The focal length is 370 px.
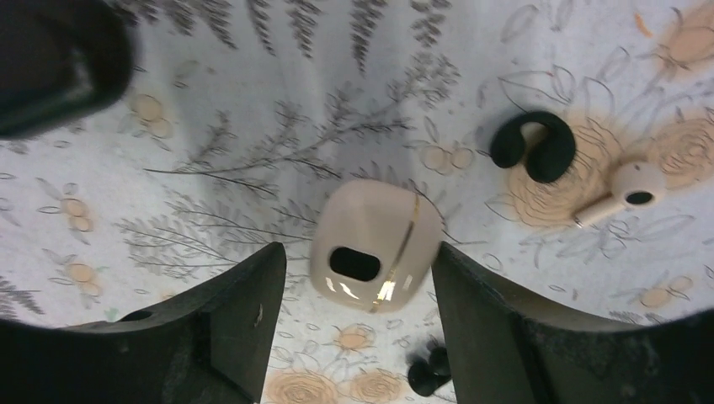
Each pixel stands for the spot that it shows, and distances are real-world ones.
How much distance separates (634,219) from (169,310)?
0.532 ft

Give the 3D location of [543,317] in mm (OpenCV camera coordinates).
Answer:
(37, 22, 73)

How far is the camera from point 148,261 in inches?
6.46

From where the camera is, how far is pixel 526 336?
66mm

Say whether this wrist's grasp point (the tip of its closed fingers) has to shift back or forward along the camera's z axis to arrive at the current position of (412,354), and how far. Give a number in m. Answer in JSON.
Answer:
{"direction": "forward", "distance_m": 0.033}

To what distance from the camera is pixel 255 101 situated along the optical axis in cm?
12.8

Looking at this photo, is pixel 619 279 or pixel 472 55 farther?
pixel 619 279

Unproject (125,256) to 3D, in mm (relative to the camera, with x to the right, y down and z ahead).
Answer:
(-106, 23, 163)

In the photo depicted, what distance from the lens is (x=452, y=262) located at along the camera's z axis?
0.120 metres

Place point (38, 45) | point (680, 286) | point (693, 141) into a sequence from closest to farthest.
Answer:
point (38, 45) → point (693, 141) → point (680, 286)

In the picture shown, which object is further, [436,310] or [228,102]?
[436,310]

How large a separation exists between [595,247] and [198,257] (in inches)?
6.65

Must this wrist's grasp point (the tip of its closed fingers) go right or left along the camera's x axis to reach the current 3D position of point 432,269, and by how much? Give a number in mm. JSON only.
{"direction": "right", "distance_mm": 31}

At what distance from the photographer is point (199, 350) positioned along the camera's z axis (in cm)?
7.3

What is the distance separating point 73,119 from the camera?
0.386 feet

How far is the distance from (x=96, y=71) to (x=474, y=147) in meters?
0.123

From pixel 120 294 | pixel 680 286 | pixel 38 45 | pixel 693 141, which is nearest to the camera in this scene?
pixel 38 45

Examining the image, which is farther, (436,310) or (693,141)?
(436,310)

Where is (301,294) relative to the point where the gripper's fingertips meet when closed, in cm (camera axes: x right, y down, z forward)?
(-2.6, 2.2, 1.8)

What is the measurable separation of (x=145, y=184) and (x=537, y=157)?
148 millimetres

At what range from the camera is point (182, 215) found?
0.152 metres

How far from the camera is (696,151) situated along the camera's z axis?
0.127 meters

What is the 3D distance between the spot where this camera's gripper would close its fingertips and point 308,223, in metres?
0.023

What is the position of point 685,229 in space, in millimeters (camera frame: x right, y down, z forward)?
(128, 9, 141)

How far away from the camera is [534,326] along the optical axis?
0.214ft

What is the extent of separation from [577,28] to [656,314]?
133 mm
